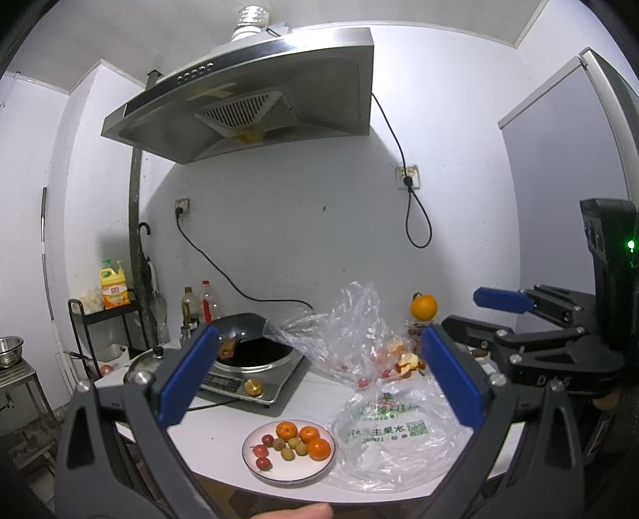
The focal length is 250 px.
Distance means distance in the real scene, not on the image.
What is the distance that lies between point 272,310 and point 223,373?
0.427 m

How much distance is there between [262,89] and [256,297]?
78.7 centimetres

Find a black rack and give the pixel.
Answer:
(106, 314)

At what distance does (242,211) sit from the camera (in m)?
0.985

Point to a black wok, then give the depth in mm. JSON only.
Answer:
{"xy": [256, 351], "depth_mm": 671}

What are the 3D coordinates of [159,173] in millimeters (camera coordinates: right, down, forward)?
(-847, -449, 1058)

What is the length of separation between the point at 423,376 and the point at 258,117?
98.8cm

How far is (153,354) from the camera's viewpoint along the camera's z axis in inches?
25.77

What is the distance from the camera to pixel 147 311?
39.89 inches

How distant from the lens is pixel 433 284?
875 mm

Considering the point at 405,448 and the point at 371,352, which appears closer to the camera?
the point at 405,448

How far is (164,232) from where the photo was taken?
3.470 ft

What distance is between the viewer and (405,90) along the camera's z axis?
84.3cm

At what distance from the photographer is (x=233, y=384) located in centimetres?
53.2

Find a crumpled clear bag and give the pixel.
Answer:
[352, 331]

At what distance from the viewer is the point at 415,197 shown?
0.868 meters

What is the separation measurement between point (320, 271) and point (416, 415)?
0.625m

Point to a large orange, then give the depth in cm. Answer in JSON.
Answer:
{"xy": [423, 308], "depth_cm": 75.6}

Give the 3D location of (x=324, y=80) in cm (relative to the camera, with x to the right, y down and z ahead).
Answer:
(1.7, -48.0, 53.6)

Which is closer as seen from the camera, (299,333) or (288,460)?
(288,460)

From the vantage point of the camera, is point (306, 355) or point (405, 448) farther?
point (306, 355)

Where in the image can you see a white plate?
[280,469]
